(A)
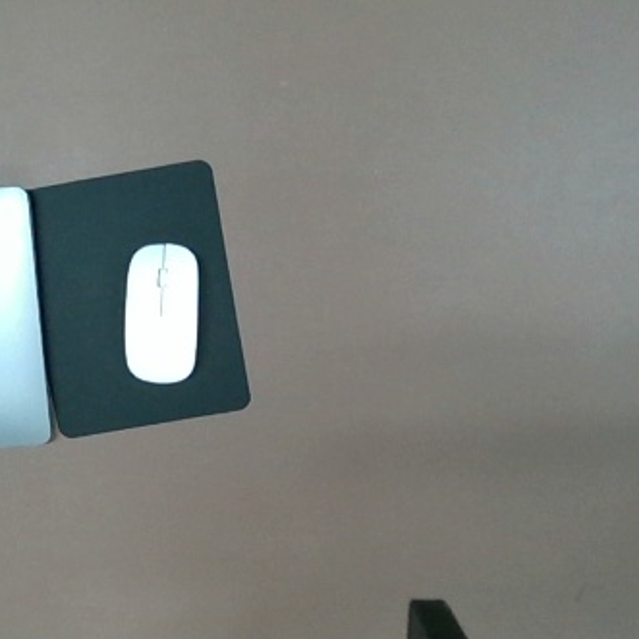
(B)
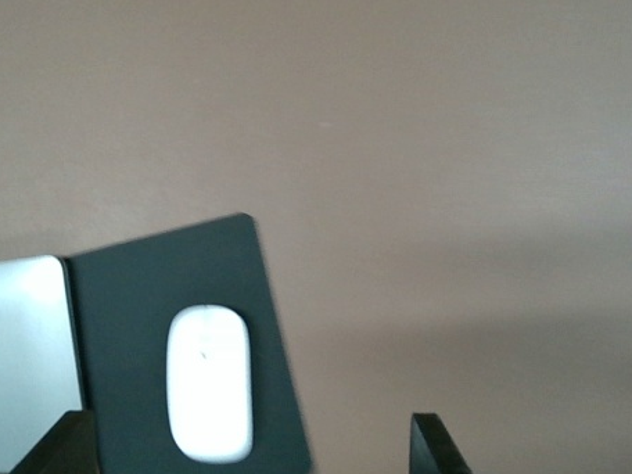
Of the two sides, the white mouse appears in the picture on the left.
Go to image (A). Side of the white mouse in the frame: left.
